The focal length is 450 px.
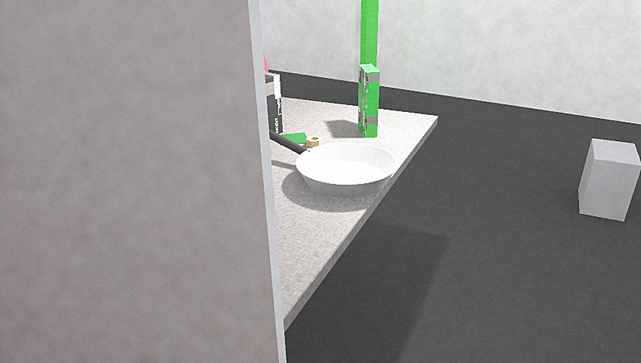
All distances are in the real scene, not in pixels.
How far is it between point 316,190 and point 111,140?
500 millimetres

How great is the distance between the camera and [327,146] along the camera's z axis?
117.0 cm

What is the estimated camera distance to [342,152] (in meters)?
1.175

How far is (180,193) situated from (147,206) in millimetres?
76

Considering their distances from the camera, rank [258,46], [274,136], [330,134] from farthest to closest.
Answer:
[330,134], [274,136], [258,46]

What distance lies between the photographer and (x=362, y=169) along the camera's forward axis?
112.9 cm

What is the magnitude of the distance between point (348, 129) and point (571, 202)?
151.6 centimetres

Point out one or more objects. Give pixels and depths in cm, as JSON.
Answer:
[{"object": "box", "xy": [368, 100], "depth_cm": 127.6}, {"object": "pan", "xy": [342, 166], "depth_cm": 114.3}]

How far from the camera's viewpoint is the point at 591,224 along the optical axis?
210.8 cm

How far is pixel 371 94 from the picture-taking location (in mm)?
1270

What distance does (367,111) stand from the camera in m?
1.291

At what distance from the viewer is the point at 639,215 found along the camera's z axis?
2.171 meters

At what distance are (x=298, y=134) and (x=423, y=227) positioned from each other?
100.5cm

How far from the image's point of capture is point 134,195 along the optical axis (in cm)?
65.1

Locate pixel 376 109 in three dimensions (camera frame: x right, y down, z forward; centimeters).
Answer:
(16.0, -20.6, 129.2)

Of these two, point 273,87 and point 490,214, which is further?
point 490,214

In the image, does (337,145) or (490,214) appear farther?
(490,214)

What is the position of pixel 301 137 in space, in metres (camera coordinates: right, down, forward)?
(-0.057, -0.131, 1.338)
